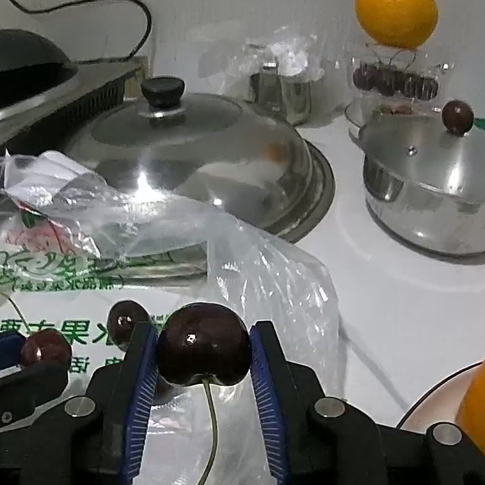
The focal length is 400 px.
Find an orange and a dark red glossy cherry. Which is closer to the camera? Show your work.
Orange: pixel (394, 5), depth ≈ 32.0 cm
Dark red glossy cherry: pixel (202, 343), depth ≈ 11.1 cm
Comparison: 11.1 < 32.0
Answer: dark red glossy cherry
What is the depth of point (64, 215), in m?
0.266
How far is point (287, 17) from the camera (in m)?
0.513
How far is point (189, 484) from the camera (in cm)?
16.0
